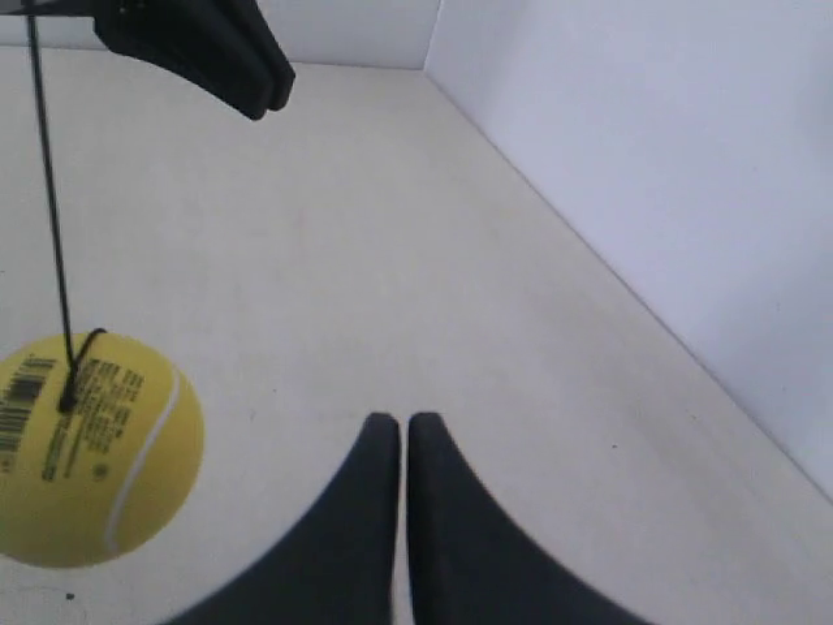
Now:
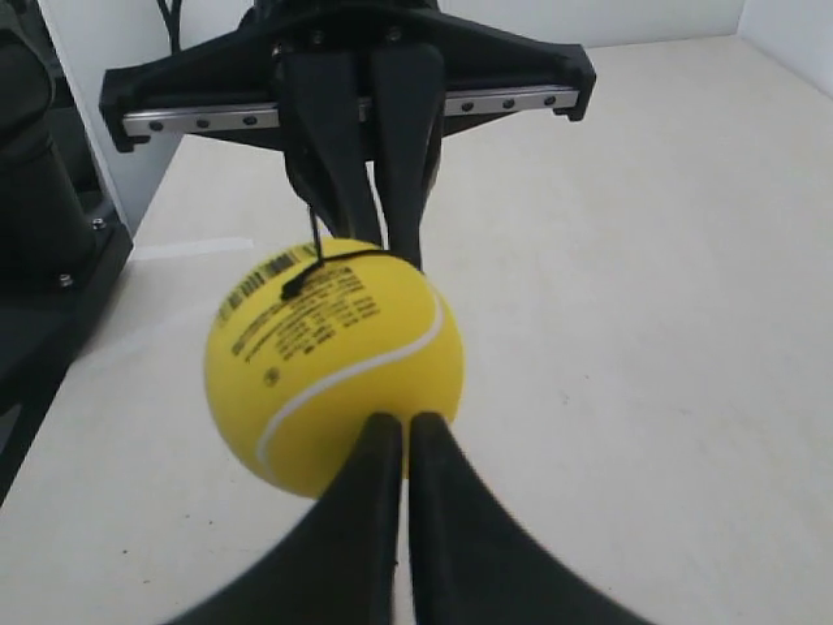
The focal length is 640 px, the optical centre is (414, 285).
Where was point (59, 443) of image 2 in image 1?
out of view
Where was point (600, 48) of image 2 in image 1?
[306, 64]
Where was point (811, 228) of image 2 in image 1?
[462, 254]
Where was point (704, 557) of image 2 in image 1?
hidden
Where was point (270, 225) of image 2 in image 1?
out of view
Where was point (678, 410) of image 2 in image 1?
[350, 418]
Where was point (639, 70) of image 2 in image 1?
[339, 93]
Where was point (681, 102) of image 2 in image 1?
[373, 129]
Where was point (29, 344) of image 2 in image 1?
out of view
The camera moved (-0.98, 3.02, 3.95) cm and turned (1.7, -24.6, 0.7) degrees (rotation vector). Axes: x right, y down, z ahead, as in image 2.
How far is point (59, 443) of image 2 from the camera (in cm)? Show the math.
Match in image 1: out of view, so can't triangulate
Depth ≈ 38.2 cm
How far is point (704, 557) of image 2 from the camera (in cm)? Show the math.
Match in image 1: hidden, so can't triangulate
Depth ≈ 30.2 cm
